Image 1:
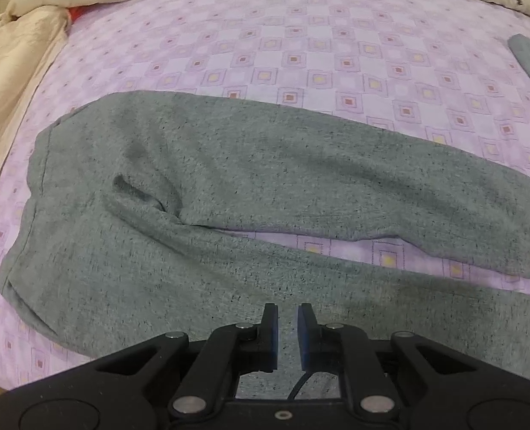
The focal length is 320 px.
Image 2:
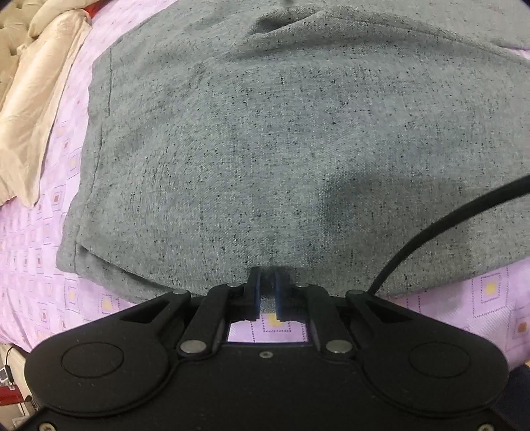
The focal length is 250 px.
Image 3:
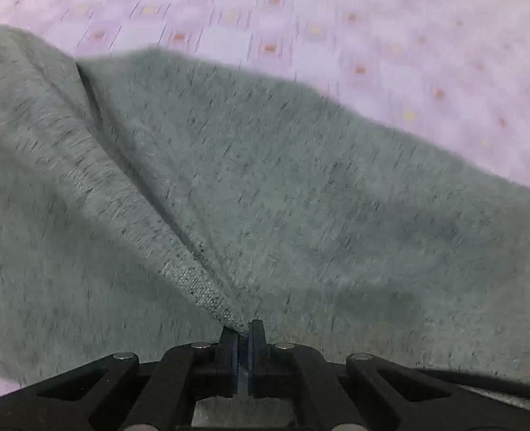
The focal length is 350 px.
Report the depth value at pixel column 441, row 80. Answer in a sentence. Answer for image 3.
The camera sees pixel column 441, row 80 at a depth of 32.7 centimeters.
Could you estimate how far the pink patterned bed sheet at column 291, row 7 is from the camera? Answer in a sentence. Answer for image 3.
The z-distance from the camera to the pink patterned bed sheet at column 291, row 7 is 34.9 centimeters.
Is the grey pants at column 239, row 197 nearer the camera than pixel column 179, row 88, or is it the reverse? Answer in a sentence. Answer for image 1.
Comparing how far the grey pants at column 239, row 197 and pixel column 179, row 88 are from the camera, the nearer is the grey pants at column 239, row 197.
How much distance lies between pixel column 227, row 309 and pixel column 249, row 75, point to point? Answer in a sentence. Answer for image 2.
A straight line from pixel column 227, row 309 to pixel column 249, row 75 would be 14.9 centimeters long.
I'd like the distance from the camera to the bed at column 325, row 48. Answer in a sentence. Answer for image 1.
Along the camera's viewing axis, the bed at column 325, row 48 is 42.2 centimeters out.
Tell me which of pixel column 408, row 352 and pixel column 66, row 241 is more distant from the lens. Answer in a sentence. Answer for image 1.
Of the pair pixel column 408, row 352 and pixel column 66, row 241, the one farther out is pixel column 66, row 241.
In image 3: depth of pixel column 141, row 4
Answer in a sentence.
From where the picture was taken, pixel column 141, row 4 is about 33.3 centimeters away.
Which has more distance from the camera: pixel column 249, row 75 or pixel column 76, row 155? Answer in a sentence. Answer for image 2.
Given pixel column 76, row 155 and pixel column 249, row 75, the farther one from the lens is pixel column 76, row 155.
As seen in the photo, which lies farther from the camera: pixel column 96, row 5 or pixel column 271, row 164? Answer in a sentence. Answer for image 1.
Of pixel column 96, row 5 and pixel column 271, row 164, the camera is farther from pixel column 96, row 5.
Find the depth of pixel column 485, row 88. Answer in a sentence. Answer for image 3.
The camera sees pixel column 485, row 88 at a depth of 33.8 centimeters.
